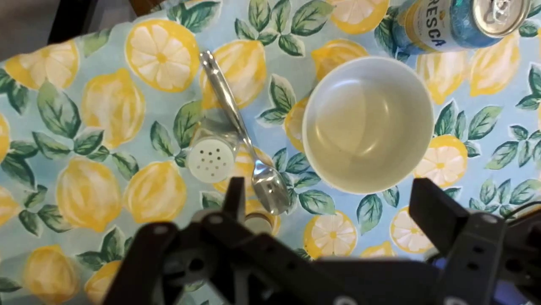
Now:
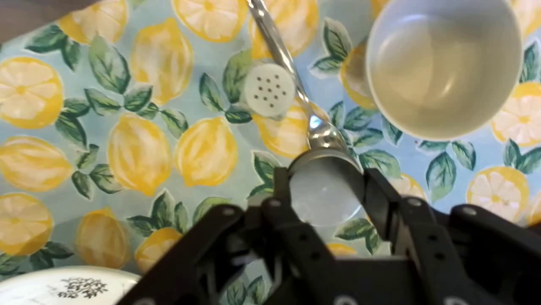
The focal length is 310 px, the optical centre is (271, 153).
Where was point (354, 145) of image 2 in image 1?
[295, 186]
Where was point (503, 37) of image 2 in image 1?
[419, 107]
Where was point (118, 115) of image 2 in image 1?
[67, 159]
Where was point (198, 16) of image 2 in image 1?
[151, 67]
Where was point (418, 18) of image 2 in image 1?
[354, 82]
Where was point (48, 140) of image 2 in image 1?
out of view
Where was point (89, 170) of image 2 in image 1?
[37, 209]
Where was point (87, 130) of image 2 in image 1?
[35, 171]
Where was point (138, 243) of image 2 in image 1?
[88, 277]
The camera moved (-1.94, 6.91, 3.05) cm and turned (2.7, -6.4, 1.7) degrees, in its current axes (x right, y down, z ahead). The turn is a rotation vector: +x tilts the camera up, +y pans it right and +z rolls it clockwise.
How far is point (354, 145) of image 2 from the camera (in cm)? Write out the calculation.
In image 1: (295, 186)
Lens distortion: small
Corrected for the turn = (295, 186) rotated by (-2.7, 6.4, -1.7) degrees = (332, 200)
Shift in y = 200 − 145 = 55 px
Pixels from centre = 200 − 153 = 47 px
Depth = (focal length × move down − pixels from centre × move ahead) ÷ shift = (310 × 6.91 − 47 × 3.05) ÷ 55 = (2142.1 − 143.35) ÷ 55 = 1998.75 ÷ 55 = 36.3 cm
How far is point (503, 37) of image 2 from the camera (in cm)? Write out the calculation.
In image 1: (419, 107)
Lens distortion: small
Corrected for the turn = (419, 107) rotated by (-2.7, 6.4, -1.7) degrees = (462, 114)
Shift in y = 114 − 37 = 77 px
Pixels from centre = 114 − 153 = -39 px
Depth = (focal length × move down − pixels from centre × move ahead) ÷ shift = (310 × 6.91 − (-39) × 3.05) ÷ 77 = (2142.1 − (-118.95)) ÷ 77 = 2261.05 ÷ 77 = 29.4 cm
